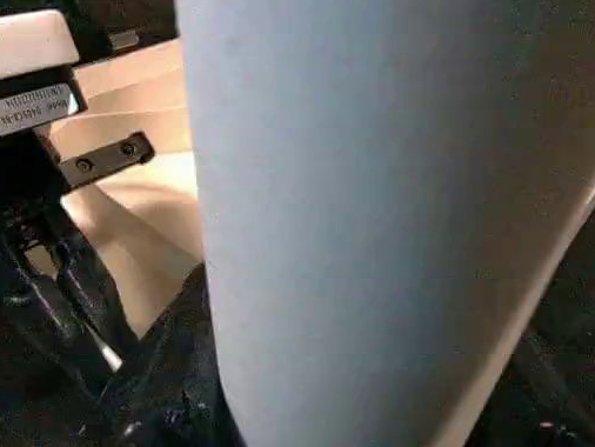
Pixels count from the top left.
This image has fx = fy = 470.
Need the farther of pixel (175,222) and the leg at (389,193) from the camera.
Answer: Pixel (175,222), it's more distant.
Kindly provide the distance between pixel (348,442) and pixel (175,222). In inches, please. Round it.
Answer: Somewhere around 9 in.
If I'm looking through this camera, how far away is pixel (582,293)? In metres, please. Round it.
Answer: Its depth is about 0.24 m.
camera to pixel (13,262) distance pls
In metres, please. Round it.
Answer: It's roughly 0.19 m from the lens.
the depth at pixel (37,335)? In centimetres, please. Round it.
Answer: Maybe 19 cm.
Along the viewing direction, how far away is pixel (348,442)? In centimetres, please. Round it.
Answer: Depth: 6 cm.
